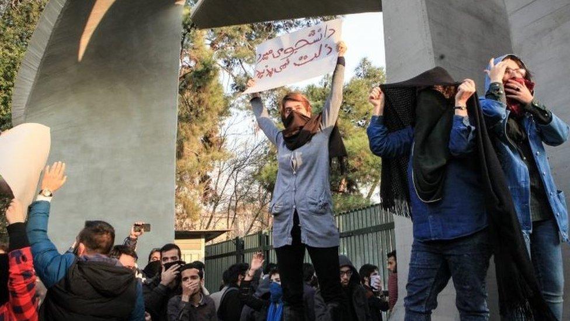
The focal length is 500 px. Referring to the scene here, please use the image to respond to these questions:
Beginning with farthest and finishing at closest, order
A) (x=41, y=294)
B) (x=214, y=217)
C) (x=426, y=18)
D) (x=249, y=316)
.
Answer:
(x=214, y=217) > (x=249, y=316) > (x=426, y=18) > (x=41, y=294)

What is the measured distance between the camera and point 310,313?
4.64 metres

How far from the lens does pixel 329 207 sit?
3.25 m

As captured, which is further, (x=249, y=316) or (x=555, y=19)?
(x=249, y=316)

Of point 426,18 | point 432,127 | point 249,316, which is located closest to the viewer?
point 432,127

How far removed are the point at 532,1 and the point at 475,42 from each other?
0.60 meters

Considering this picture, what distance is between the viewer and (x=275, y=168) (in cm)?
2148

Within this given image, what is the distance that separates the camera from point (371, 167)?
19.4 meters

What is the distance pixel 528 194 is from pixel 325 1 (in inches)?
225

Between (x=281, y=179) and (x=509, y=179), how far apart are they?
4.79ft

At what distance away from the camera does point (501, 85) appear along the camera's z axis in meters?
2.66

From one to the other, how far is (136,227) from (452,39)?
165 inches

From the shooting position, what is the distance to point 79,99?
930cm

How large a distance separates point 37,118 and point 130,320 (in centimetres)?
707

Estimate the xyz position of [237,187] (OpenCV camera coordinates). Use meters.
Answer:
(-2.66, 1.52, 28.53)

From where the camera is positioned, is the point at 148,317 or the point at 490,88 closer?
the point at 490,88

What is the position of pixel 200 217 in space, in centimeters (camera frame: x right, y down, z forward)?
(-397, 267, 2370)

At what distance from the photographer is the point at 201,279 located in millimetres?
4363

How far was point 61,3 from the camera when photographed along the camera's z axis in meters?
8.13

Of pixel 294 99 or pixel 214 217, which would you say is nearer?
pixel 294 99

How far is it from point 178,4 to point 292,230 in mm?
8038

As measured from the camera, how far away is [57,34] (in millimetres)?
8391

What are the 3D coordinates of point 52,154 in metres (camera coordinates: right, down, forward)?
(-4.22, -0.11, 9.12)
